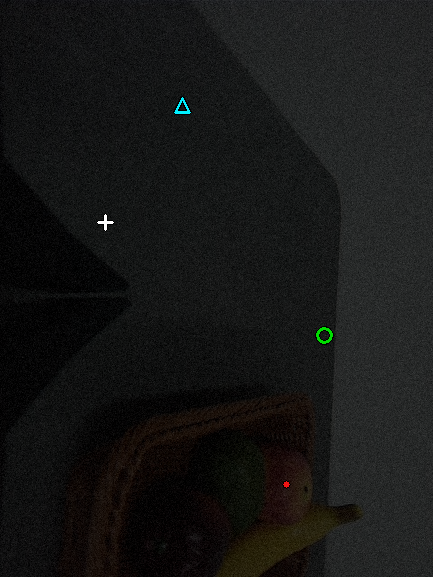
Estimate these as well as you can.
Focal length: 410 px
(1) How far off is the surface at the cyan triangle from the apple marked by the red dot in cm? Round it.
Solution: ~33 centimeters
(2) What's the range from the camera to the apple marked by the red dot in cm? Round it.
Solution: ~35 centimeters
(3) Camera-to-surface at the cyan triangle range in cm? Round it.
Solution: ~34 centimeters
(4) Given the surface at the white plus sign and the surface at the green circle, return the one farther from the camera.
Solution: the surface at the green circle
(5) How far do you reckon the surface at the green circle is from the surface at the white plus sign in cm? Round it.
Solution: ~48 centimeters
